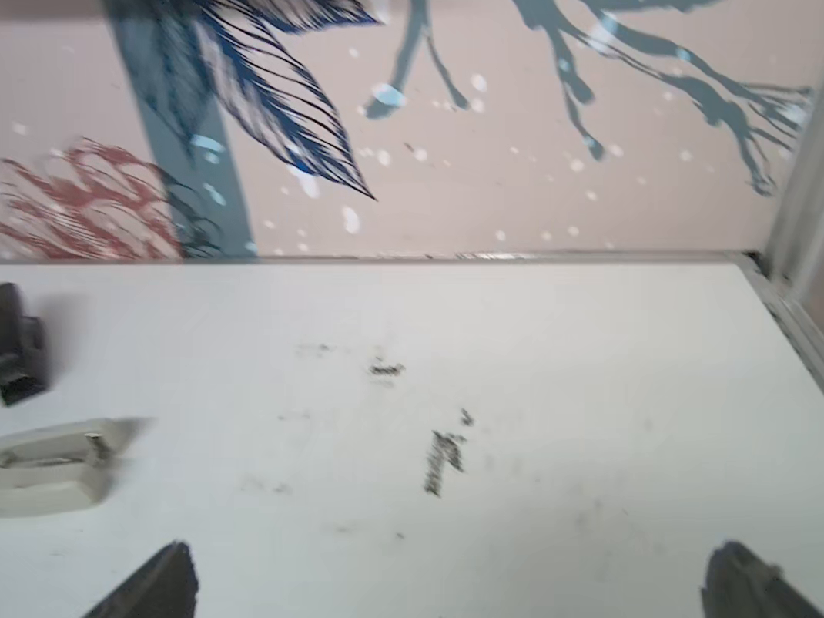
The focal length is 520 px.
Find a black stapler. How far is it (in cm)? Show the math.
Pixel: (11, 334)
Edge pixels: (3, 283), (24, 398)
Size in pixels = √((24 − 3)² + (398 − 283)²) = 117 px
Physical size ≈ 10.0 cm
Distance = focal length × physical size ÷ size in pixels = 520 × 10.0 ÷ 117 = 44.4 cm
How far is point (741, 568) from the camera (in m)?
0.09
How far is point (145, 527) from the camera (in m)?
0.32
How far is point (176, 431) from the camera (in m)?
0.38
